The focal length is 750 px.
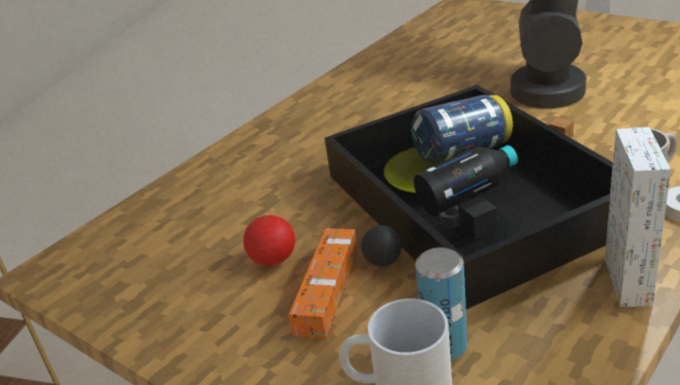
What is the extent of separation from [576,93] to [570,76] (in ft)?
0.147

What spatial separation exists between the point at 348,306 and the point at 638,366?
36.0cm

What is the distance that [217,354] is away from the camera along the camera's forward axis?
0.945 m

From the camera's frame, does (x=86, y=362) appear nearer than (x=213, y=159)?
No

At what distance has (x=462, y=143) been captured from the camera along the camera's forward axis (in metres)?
1.175

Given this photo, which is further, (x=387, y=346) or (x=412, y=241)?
(x=412, y=241)

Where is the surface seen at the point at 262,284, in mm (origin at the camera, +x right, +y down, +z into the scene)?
(-108, 128, 1050)

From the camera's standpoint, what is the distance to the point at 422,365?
2.533ft

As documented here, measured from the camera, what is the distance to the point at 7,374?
7.227 feet

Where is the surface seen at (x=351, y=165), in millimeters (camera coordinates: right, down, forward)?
(17, -41, 1156)

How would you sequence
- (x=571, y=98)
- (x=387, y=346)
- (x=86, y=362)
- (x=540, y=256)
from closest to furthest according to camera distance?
(x=387, y=346), (x=540, y=256), (x=571, y=98), (x=86, y=362)

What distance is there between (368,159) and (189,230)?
0.320 metres

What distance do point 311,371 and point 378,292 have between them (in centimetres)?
15.6

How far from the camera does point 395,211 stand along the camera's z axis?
1055 millimetres

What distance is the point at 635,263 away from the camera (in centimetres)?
88.5

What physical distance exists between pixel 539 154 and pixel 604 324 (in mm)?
370

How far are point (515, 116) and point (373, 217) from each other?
0.297 meters

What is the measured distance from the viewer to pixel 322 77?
160.9cm

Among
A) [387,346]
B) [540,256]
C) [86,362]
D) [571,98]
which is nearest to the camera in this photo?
[387,346]

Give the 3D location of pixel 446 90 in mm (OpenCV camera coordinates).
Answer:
(211, -202, 1486)

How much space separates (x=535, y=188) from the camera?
1.157m

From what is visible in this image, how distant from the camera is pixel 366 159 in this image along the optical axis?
127.1cm
